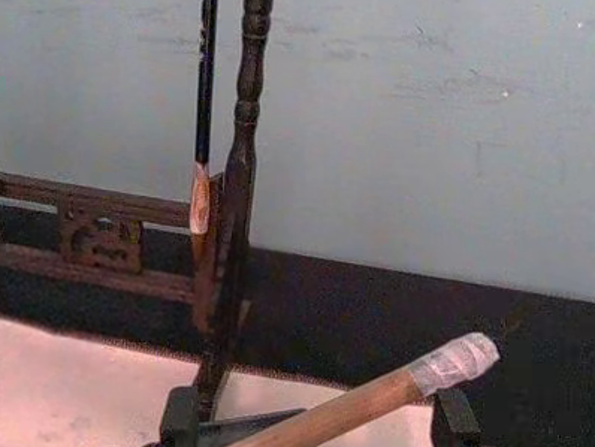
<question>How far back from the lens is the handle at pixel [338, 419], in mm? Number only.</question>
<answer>212</answer>
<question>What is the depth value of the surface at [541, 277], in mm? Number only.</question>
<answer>479</answer>
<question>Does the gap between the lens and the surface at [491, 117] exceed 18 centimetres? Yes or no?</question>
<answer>Yes.</answer>
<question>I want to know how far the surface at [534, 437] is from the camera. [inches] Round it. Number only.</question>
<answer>13</answer>
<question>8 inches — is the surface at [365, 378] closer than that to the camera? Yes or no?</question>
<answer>No.</answer>
